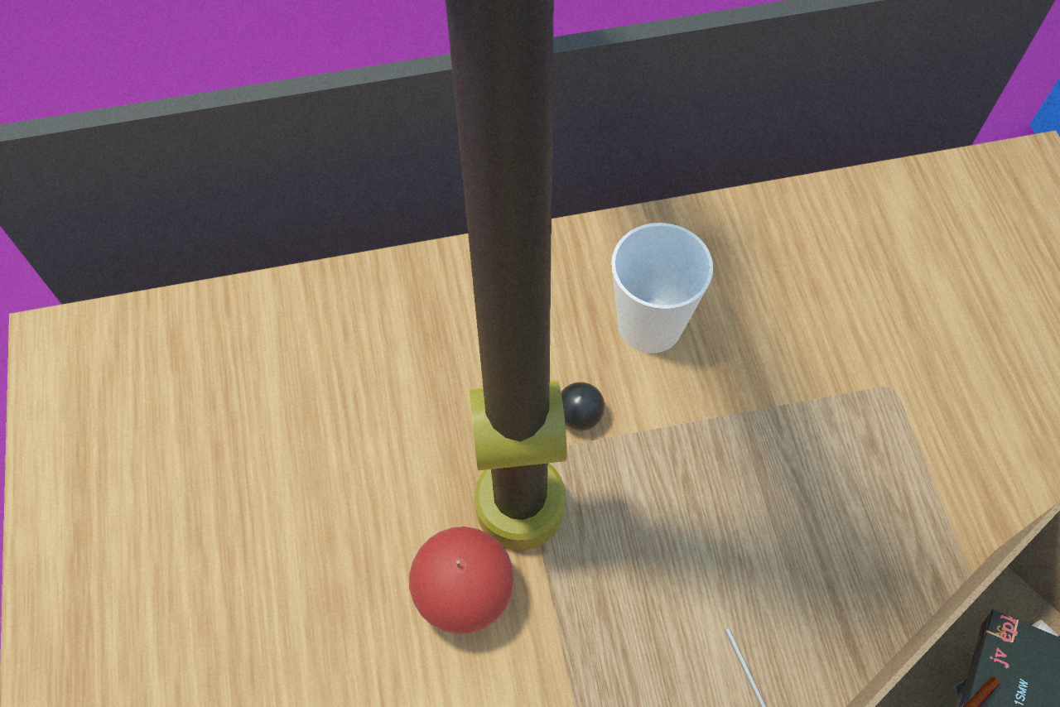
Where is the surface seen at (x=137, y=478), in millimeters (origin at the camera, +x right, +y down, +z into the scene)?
(-342, 109, 910)

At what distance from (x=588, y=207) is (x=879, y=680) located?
636 mm

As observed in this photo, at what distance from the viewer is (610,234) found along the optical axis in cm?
102.8

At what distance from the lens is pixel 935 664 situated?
32.73 inches

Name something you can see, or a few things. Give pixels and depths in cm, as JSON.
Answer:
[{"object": "ball", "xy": [582, 406], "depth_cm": 89.6}]

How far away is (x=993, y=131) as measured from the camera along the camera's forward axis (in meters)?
2.170

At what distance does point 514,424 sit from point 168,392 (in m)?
0.408

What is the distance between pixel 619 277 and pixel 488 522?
247 mm

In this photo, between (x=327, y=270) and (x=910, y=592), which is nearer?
(x=910, y=592)

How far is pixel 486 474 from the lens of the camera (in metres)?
0.873

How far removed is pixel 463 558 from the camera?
798mm

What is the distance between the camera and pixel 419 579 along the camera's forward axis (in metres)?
0.802

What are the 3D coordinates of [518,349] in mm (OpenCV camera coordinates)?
(-7, -2, 614)

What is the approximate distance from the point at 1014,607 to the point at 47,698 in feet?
2.554

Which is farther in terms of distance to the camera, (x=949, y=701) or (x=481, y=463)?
(x=949, y=701)

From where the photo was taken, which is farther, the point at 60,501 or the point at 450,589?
the point at 60,501

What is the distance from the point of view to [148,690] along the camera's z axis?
82.7 centimetres

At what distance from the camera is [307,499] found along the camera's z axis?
0.901 metres
